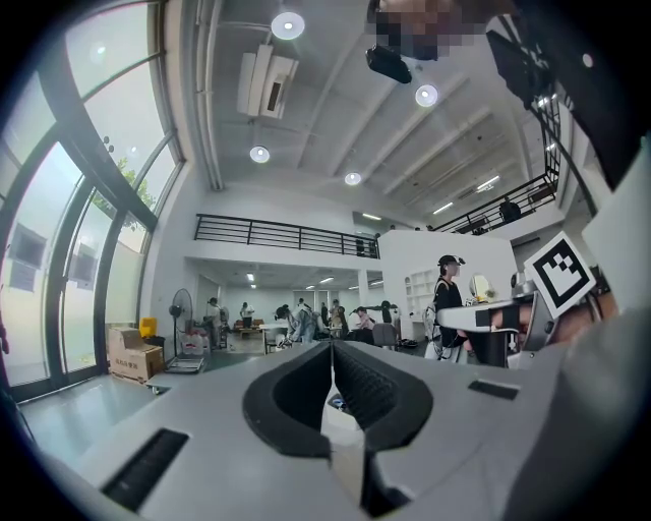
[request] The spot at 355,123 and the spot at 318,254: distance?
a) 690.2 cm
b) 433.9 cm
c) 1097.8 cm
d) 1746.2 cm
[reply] b) 433.9 cm
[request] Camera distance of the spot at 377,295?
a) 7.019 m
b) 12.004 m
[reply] a) 7.019 m
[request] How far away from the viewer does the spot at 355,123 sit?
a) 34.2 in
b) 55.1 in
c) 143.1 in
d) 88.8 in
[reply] c) 143.1 in
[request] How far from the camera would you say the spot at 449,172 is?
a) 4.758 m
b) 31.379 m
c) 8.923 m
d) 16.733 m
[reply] a) 4.758 m
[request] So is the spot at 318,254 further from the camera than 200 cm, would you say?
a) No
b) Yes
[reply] b) Yes
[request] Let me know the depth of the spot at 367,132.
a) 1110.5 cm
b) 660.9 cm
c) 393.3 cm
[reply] c) 393.3 cm
